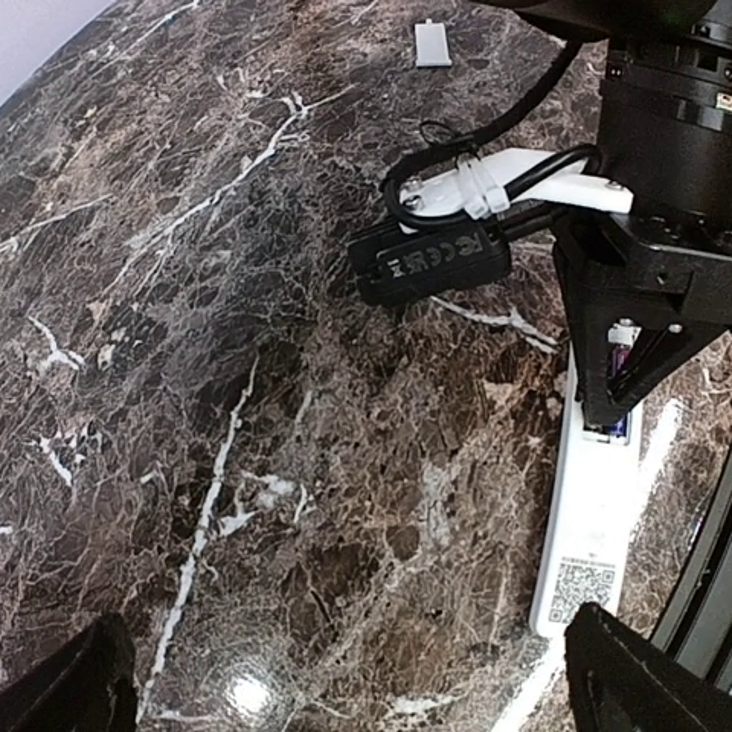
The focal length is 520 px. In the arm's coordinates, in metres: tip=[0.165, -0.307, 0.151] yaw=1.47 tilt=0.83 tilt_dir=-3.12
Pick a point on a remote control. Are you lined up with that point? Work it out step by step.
Remote control: at (595, 519)
Spot straight below the gripper: (391, 605)
Offset right in the picture ≈ 0.090 m
Offset up in the picture ≈ 0.030 m
Picture right, in the arm's axes = (cos(yaw), sin(yaw)) = (cos(1.47), sin(1.47)) = (0.101, 0.995)
Picture up, in the arm's axes = (-sin(yaw), cos(yaw)) = (-0.995, 0.101)
Move = offset right * picture right + offset up * picture up = 0.090 * (0.101, 0.995) + 0.030 * (-0.995, 0.101) = (-0.021, 0.093) m
Goal = tip + move = (0.165, -0.307) + (-0.021, 0.093) = (0.144, -0.214) m
Length of the move = sqrt((-0.021)^2 + 0.093^2) = 0.095 m
Lined up (within 0.02 m)? 0.095 >= 0.02, so no
